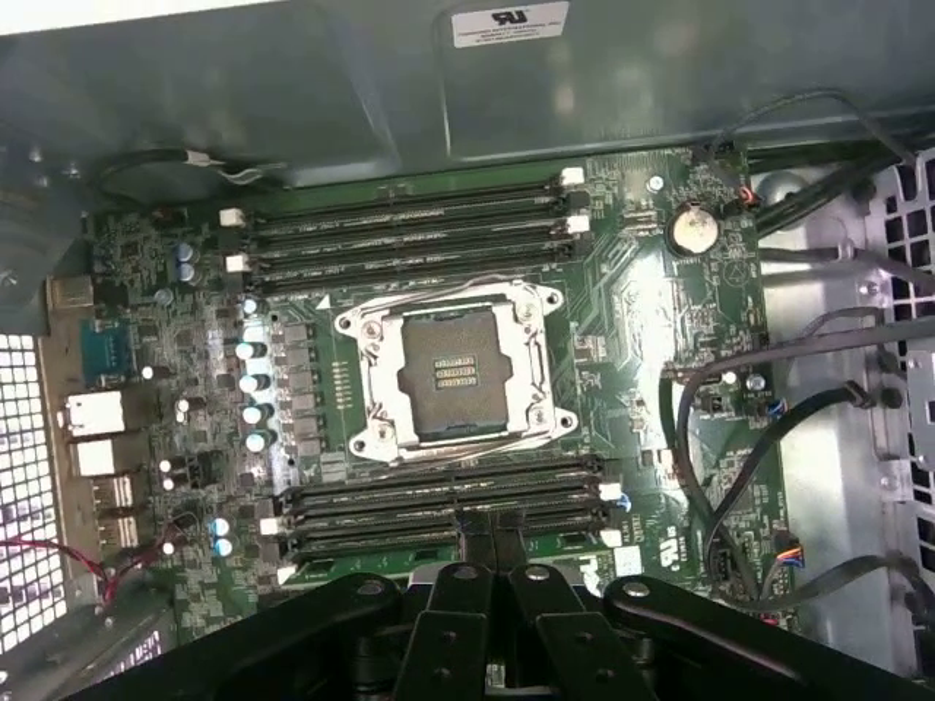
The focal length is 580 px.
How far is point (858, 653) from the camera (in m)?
0.27
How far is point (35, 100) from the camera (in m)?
0.15
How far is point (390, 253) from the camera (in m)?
0.26
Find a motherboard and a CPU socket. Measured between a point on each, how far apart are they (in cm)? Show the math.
Motherboard: at (326, 371), depth ≈ 26.4 cm
CPU socket: at (453, 358), depth ≈ 26.0 cm
Gap across the image ≈ 5.9 cm
Depth gap = 26.4 - 26.0 = 0.4 cm
Distance = √(gap across the image² + depth gap²) = √(5.9² + 0.4²) = 5.9 cm
